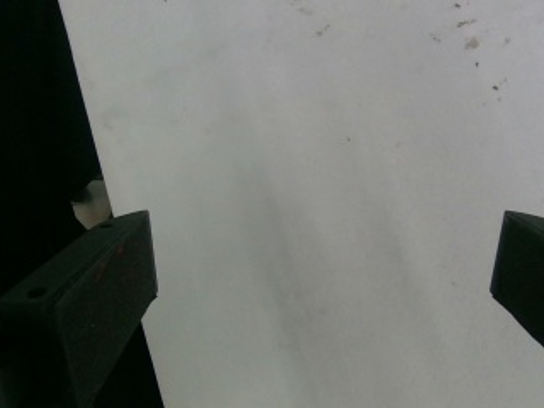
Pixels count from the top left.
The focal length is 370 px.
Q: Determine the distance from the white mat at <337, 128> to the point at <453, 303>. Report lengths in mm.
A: Close to 93 millimeters.
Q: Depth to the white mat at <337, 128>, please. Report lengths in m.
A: Roughly 0.169 meters from the viewpoint.
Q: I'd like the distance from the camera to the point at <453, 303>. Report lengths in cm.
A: Close to 15.7 centimeters.
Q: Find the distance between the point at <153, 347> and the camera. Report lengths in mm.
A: Roughly 176 millimeters.
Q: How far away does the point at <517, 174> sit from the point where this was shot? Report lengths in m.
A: The point at <517, 174> sits about 0.156 meters away.
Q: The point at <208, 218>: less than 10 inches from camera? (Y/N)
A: Y
